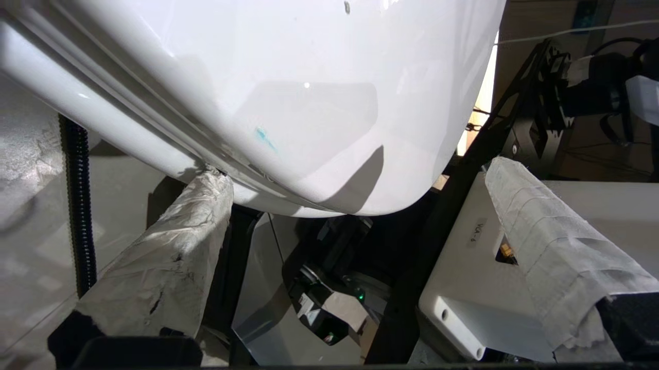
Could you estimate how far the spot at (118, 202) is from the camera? 49cm
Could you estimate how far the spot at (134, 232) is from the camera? 53cm
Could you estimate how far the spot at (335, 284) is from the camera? 66cm
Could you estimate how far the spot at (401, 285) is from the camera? 38cm
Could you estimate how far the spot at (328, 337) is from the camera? 66cm
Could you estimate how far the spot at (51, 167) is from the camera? 40cm
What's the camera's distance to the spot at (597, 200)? 32cm
